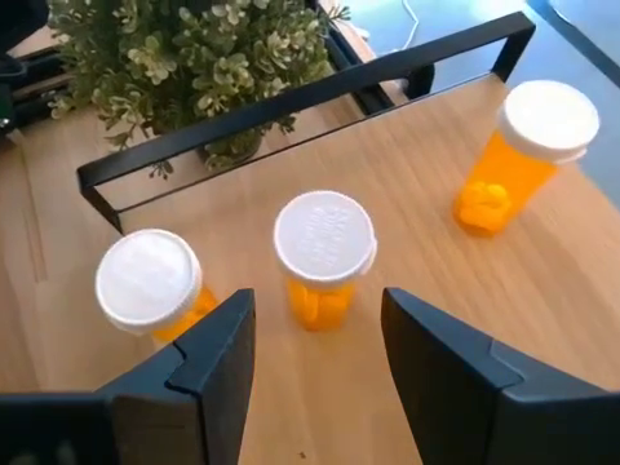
Operator: In the gripper frame, what's the up/down move from the current aim to the orange bottle seen at column 543, row 136 in cm? Answer in a sentence.
Robot: It's 4 centimeters up.
Operator: In the gripper frame, what's the up/down move from the current aim to the black frame rail seen at column 394, row 66 in cm? Answer in a sentence.
Robot: It's 6 centimeters up.
Operator: How much do the fingers need to go left or right to get in line with the white cap seen at column 150, row 277 in cm? Tell me briefly.
Robot: 5 centimeters left, approximately.
Operator: What's the left-right separation from the fingertips to the black frame rail seen at column 394, row 66 in cm? Tell me briefly.
Robot: Roughly 3 centimeters right.
Operator: Would you say the orange bottle seen at column 543, row 136 is left or right of the gripper? Tell me briefly.
Robot: Right, I think.
Operator: Would moving the gripper 5.3 centimeters in its pointing direction leave it still before the black frame rail seen at column 394, row 66? True or false?
Robot: True.
